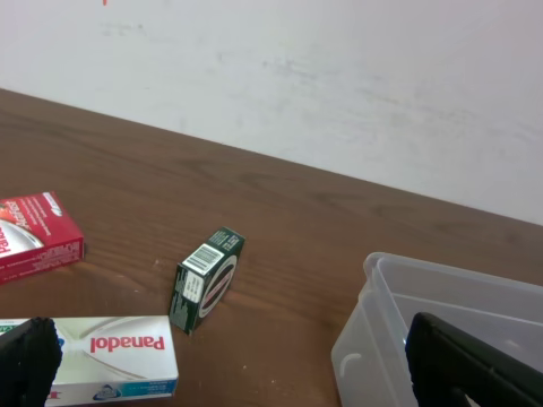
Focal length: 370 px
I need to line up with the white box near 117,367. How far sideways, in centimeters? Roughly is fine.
left: 7 cm
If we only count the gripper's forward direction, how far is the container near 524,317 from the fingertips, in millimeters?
146 mm
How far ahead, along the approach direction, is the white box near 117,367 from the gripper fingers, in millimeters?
86 mm
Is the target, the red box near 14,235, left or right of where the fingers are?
left
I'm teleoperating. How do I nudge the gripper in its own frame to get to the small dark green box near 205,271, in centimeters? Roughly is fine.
left: 1 cm, down: 8 cm and forward: 14 cm
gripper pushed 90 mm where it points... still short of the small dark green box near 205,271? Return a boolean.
true
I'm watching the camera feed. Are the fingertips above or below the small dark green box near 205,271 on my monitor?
below
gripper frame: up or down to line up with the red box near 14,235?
down
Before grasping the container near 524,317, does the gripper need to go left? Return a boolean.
false
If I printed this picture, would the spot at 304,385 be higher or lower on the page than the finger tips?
lower
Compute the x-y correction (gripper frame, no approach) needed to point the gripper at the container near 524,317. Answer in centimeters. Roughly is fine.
right: 23 cm and down: 13 cm
